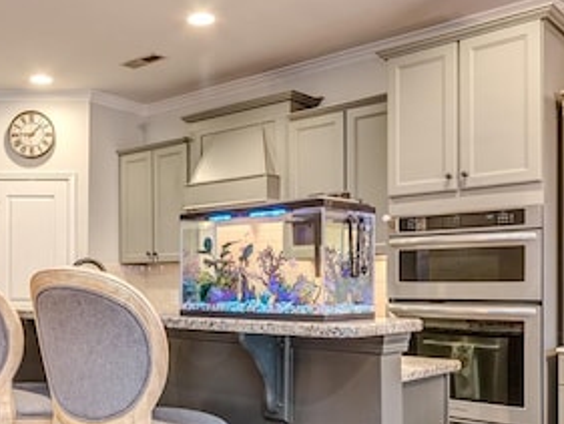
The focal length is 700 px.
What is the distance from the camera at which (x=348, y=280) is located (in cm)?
190

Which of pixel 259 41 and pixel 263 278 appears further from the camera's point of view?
pixel 259 41

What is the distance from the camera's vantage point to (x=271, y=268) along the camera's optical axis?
76.1 inches

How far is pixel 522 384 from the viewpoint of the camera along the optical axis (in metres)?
3.39

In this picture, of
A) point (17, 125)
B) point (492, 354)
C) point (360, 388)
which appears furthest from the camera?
point (17, 125)

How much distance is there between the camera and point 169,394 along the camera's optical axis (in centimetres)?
232

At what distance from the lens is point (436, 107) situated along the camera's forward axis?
12.5ft

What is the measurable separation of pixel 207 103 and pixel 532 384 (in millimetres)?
3193

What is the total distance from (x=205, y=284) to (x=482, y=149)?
202 centimetres

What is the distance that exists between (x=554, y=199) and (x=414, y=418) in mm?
1851

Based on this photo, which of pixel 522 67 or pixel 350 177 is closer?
pixel 522 67

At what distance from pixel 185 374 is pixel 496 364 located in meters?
1.79

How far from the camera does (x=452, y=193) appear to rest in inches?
147

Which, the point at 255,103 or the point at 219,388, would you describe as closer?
the point at 219,388

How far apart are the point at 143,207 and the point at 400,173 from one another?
222 cm

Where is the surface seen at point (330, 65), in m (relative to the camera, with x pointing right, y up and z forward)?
(0.29, 0.94, 4.82)

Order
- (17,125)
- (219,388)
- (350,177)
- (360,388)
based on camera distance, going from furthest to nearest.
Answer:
(17,125) → (350,177) → (219,388) → (360,388)

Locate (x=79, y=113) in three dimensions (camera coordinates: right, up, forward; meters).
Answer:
(-1.59, 0.77, 5.38)

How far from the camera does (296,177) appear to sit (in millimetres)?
4588

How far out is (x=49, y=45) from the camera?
431 cm

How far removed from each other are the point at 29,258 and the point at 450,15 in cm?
332

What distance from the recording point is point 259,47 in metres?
4.57

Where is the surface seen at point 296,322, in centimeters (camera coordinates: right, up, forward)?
(3, -28, 179)
